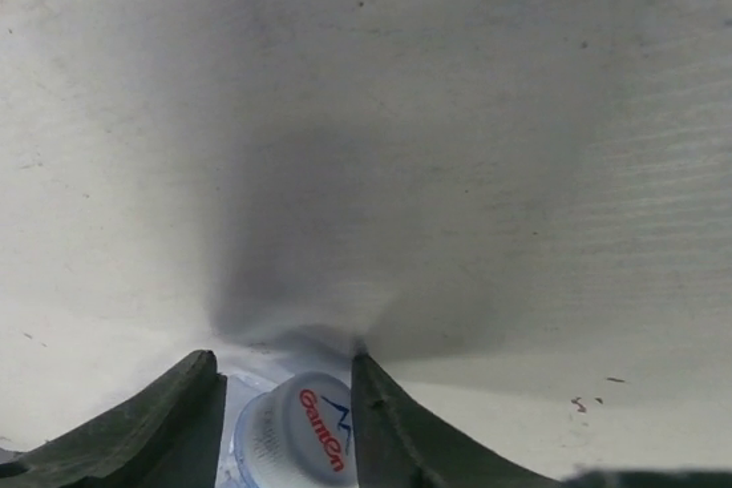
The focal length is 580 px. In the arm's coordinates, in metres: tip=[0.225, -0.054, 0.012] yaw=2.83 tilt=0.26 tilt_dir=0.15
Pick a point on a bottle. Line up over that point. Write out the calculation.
Bottle: at (287, 466)
Where the gripper would land: (282, 364)
Error right in the image: about 0.008 m
Error up in the image: about 0.002 m
Image right, in the arm's axes = (cos(yaw), sin(yaw)) = (cos(2.83), sin(2.83)) = (-0.952, 0.307)
Image up, in the arm's axes = (-sin(yaw), cos(yaw)) = (-0.307, -0.952)
Move = error right * image right + error up * image up = 0.008 * (-0.952, 0.307) + 0.002 * (-0.307, -0.952) = (-0.008, 0.001) m
Goal = tip + move = (0.225, -0.054) + (-0.008, 0.001) = (0.217, -0.053) m
Distance to move = sqrt((-0.008)^2 + 0.001^2) = 0.008 m
Lined up before the move (within 0.02 m)? 0.008 < 0.02, so yes
